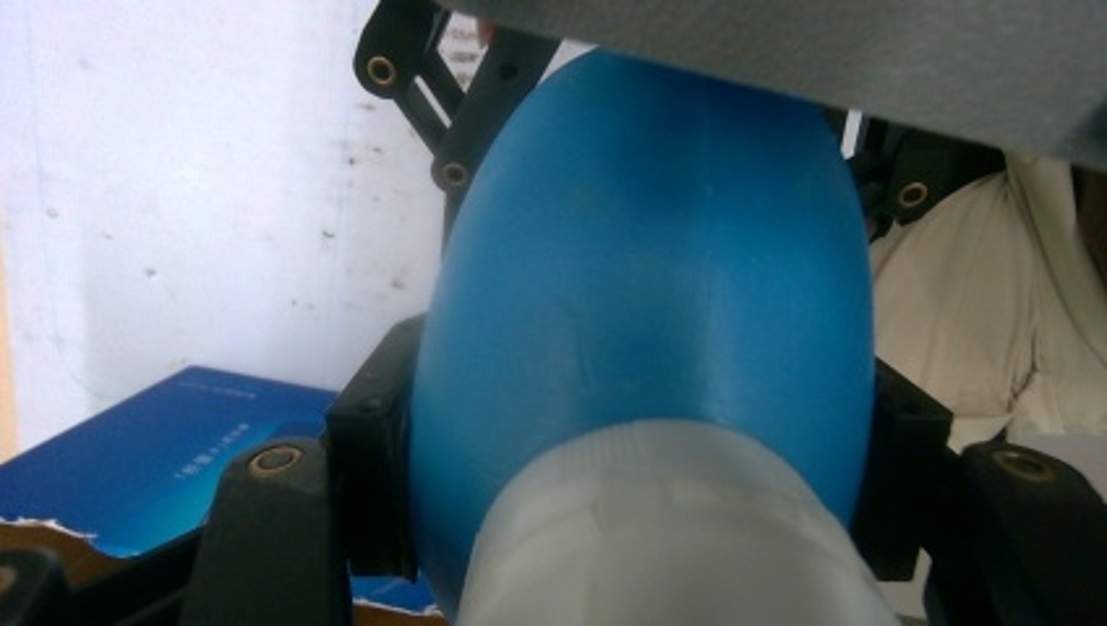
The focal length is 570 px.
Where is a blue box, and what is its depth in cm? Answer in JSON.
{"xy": [168, 452], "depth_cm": 27.9}
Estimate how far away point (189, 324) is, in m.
0.363
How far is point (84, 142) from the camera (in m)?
0.331
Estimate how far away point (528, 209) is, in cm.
6.9
